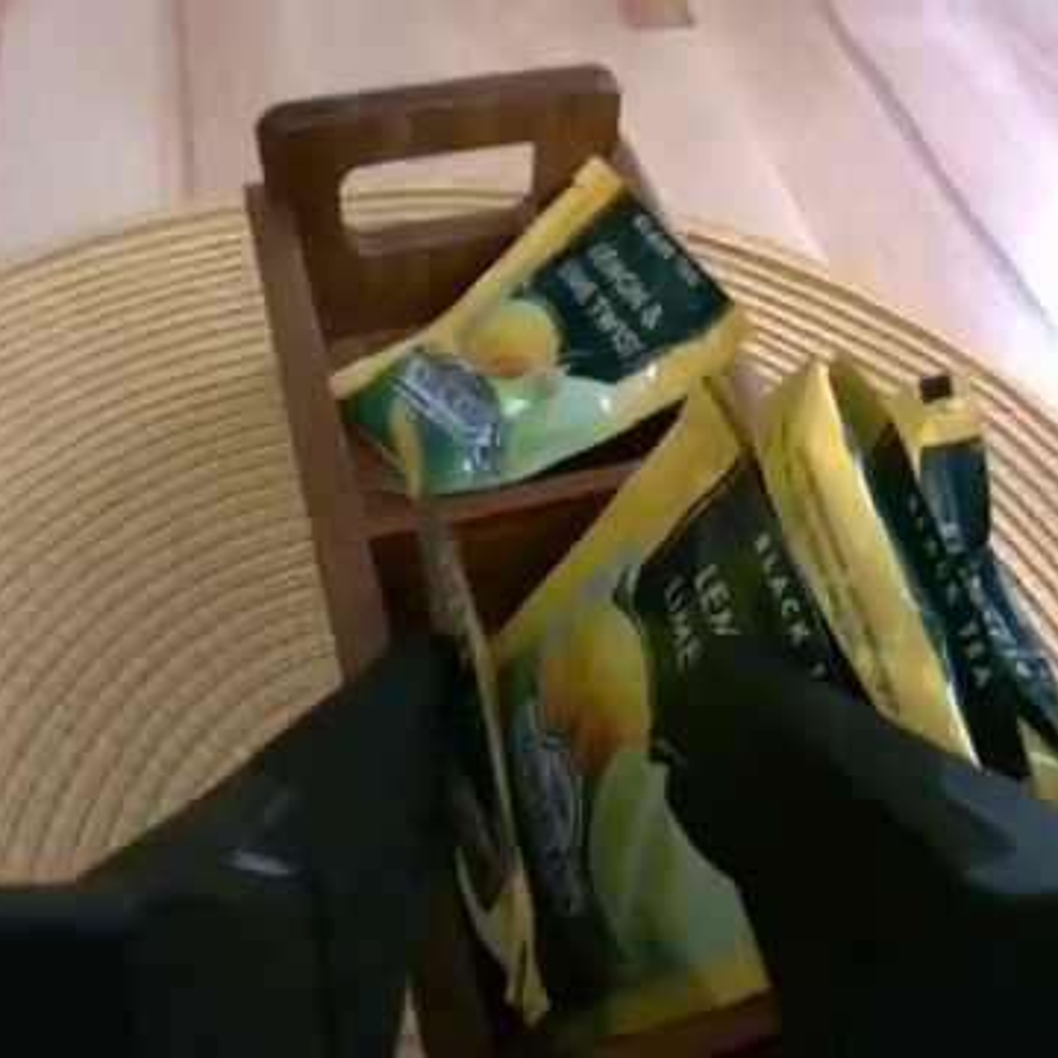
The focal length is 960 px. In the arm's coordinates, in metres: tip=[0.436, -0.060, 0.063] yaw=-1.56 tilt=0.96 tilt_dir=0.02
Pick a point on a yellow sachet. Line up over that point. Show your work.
Yellow sachet: pixel (595, 324)
Going straight down, the gripper lands at: (580, 732)
Error right in the image ~ 0.007 m
Error up in the image ~ 0.083 m
Image right, in the arm's axes = (cos(yaw), sin(yaw)) = (cos(-1.56), sin(-1.56)) = (0.011, -1.000)
Image up, in the arm's axes = (-sin(yaw), cos(yaw)) = (1.000, 0.011)
Move = error right * image right + error up * image up = 0.007 * (0.011, -1.000) + 0.083 * (1.000, 0.011) = (0.083, -0.006) m
New position = tip + move = (0.436, -0.060) + (0.083, -0.006) = (0.519, -0.066) m
Length of the move = sqrt(0.083**2 + (-0.006)**2) = 0.083 m
Lined up before moving (within 0.02 m)? 0.083 >= 0.02, so no
